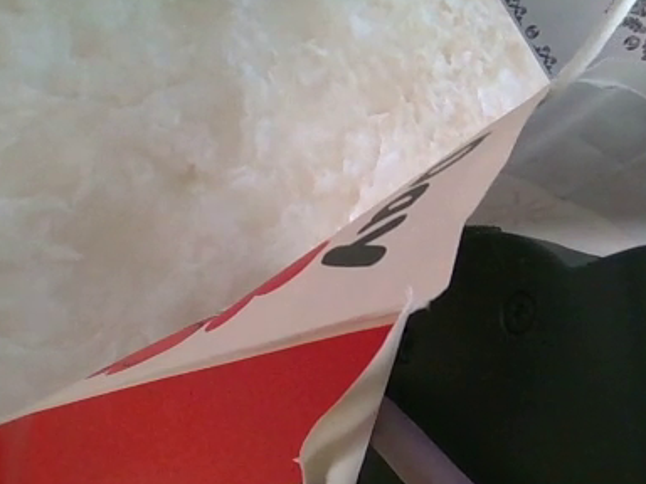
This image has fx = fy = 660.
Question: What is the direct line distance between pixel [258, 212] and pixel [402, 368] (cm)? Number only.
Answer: 29.5

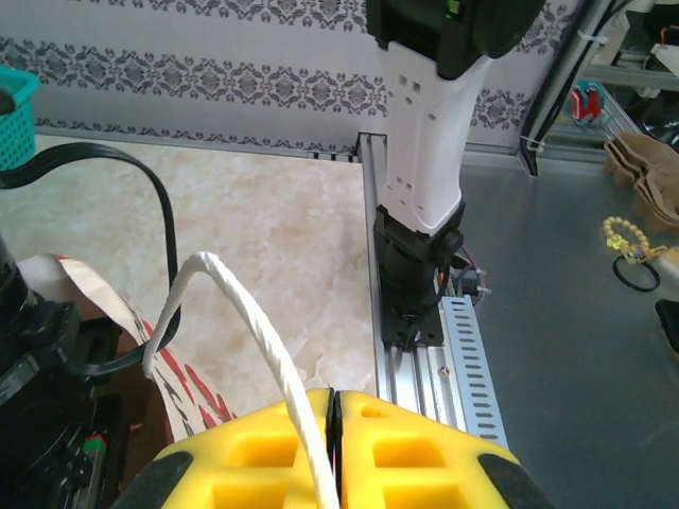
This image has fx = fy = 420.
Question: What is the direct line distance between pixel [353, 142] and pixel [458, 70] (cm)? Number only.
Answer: 53.2

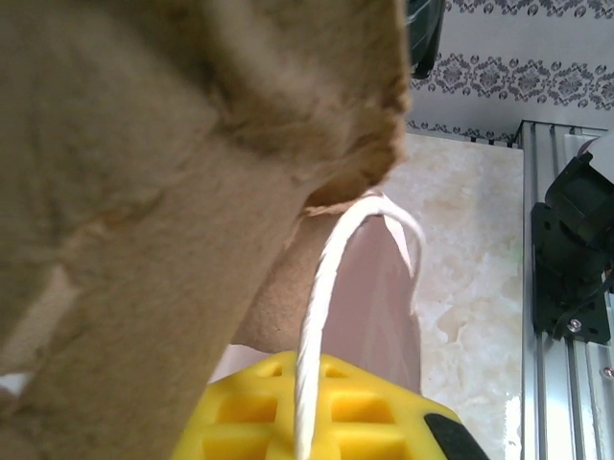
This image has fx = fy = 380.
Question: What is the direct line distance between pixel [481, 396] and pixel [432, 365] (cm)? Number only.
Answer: 5.2

